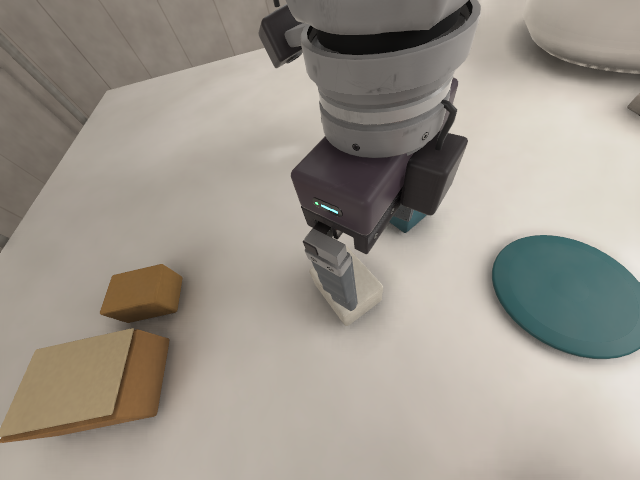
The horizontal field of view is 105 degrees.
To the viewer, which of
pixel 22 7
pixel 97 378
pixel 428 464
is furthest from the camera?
pixel 22 7

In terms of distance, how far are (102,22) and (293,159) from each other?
189.7 centimetres

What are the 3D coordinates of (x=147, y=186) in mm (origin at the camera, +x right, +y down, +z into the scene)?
(-379, -117, 541)

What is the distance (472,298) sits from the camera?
0.308 m

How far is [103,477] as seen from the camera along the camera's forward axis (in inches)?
10.70

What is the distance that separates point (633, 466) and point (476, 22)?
37.1cm

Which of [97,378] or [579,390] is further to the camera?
[97,378]

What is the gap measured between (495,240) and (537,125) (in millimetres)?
277

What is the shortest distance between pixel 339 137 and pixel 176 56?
2.134 m

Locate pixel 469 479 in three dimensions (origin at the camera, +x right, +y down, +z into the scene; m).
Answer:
(0.137, 0.219, 0.226)

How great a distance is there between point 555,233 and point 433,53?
1.255ft

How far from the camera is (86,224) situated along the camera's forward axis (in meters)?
0.506

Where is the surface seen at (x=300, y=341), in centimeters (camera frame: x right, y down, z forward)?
(-2.5, 13.0, 31.4)

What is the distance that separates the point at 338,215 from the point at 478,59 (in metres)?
0.731

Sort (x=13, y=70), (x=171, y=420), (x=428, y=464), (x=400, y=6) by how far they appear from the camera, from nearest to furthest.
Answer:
(x=400, y=6), (x=428, y=464), (x=171, y=420), (x=13, y=70)

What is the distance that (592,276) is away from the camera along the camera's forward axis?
286mm

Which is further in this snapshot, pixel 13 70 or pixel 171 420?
pixel 13 70

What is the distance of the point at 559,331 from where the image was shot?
0.865 feet

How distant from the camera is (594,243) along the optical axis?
12.57 inches

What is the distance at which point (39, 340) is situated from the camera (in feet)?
1.241

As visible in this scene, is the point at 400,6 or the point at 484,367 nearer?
the point at 400,6

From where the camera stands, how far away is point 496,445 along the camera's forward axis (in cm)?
23.5

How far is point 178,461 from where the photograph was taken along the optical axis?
26.8 centimetres
